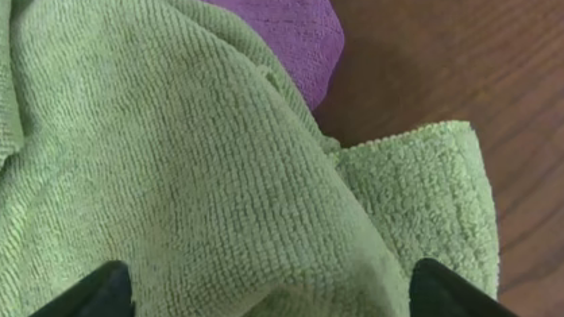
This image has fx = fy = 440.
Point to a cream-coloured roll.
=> I can't find the cream-coloured roll in this picture.
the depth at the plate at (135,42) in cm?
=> I can't answer that: there isn't a plate in the photo.
How far from the camera would you say the surface at (478,174) is in cm?
=> about 14.5 cm
what is distance between the surface at (127,6) and the surface at (282,197)
I need it in cm.
=> about 8.1 cm
